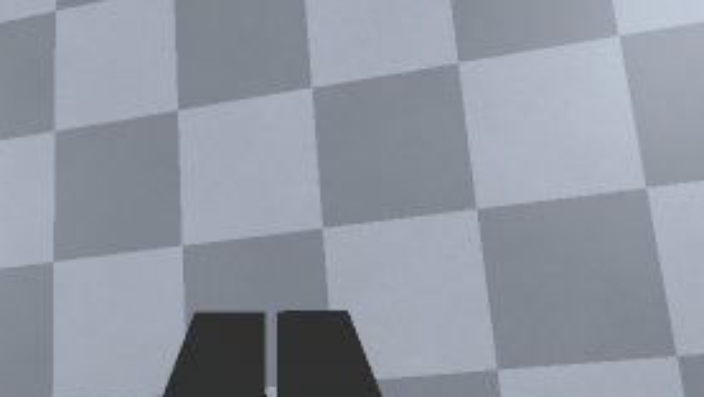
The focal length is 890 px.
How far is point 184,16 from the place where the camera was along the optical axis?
14.0 cm

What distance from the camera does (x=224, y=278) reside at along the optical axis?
0.128 m

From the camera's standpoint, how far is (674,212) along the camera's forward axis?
0.389 feet

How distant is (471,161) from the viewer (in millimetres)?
125

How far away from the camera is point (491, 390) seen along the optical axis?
0.118m
